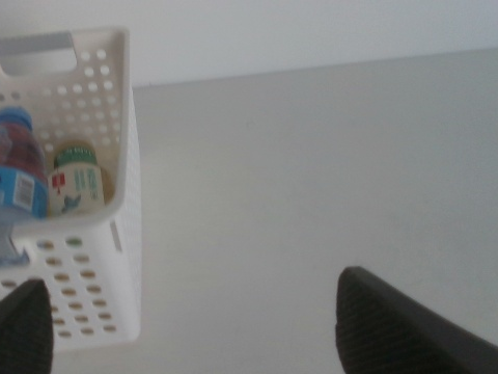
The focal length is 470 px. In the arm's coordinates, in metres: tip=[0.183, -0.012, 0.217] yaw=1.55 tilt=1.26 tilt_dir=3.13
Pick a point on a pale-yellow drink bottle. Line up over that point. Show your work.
Pale-yellow drink bottle: pixel (77, 178)
Where the gripper would land: below the image
Offset right in the image ≈ -0.098 m
Offset up in the image ≈ 0.237 m
Image right, in the arm's axes = (cos(yaw), sin(yaw)) = (cos(1.55), sin(1.55)) = (0.021, 1.000)
Image up, in the arm's axes = (-sin(yaw), cos(yaw)) = (-1.000, 0.021)
Move = offset right × image right + offset up × image up = -0.098 × (0.021, 1.000) + 0.237 × (-1.000, 0.021) = (-0.239, -0.093) m
New position = tip + move = (0.183, -0.012) + (-0.239, -0.093) = (-0.056, -0.105) m
Length of the move = √((-0.239)² + (-0.093)²) = 0.256 m
Lined up to begin with (within 0.02 m)? 0.256 ≥ 0.02, so no
